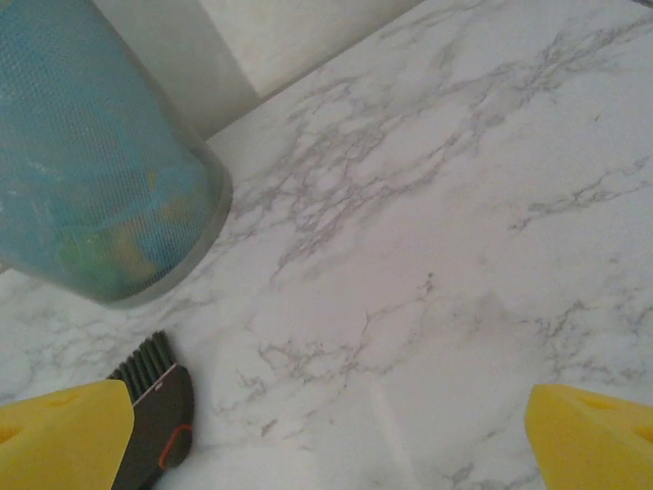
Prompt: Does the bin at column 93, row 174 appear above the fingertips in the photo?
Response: Yes.

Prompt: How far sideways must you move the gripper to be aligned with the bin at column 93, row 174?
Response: 0.173 m to the left.

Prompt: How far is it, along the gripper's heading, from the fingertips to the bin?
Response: 0.216 m.

